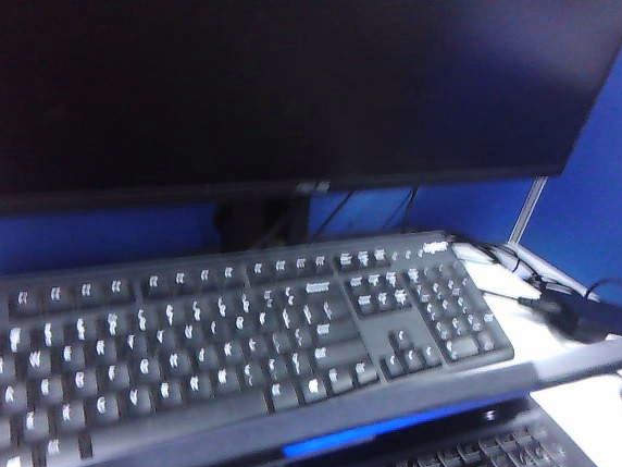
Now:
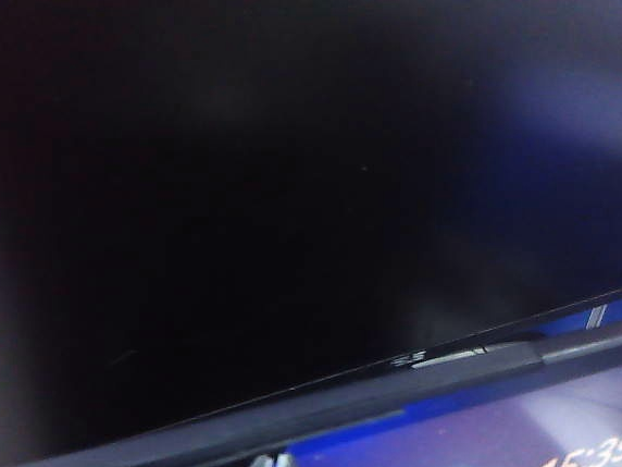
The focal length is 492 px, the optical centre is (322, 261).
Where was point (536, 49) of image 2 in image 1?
out of view
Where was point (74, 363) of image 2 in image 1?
[10, 114]
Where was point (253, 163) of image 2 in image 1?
out of view
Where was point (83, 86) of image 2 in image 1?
out of view
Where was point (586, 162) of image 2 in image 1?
[474, 32]
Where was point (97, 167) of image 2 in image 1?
out of view
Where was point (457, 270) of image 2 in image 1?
[355, 113]
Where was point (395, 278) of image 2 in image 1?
[297, 105]
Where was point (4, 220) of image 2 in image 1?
out of view
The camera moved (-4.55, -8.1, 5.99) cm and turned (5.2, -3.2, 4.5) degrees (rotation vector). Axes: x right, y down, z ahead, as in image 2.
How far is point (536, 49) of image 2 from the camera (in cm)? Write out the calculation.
Match in image 1: out of view, so can't triangulate
Estimated depth ~ 24.5 cm
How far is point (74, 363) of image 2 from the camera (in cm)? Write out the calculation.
Match in image 1: (10, 114)
Lens distortion: small
Without the rotation = (10, 114) rotated by (-5.2, 3.2, -4.5) degrees = (45, 188)
Disparity in y = 188 - 363 = -175 px
Pixels from centre = 188 - 261 = -73 px
Depth = (focal length * move down - pixels from centre * move ahead) / disparity = (492 * (-8.1) - (-73) * 5.99) / (-175) = (-3985.2 - (-437.27)) / (-175) = -3547.93 / (-175) = 20.3 cm
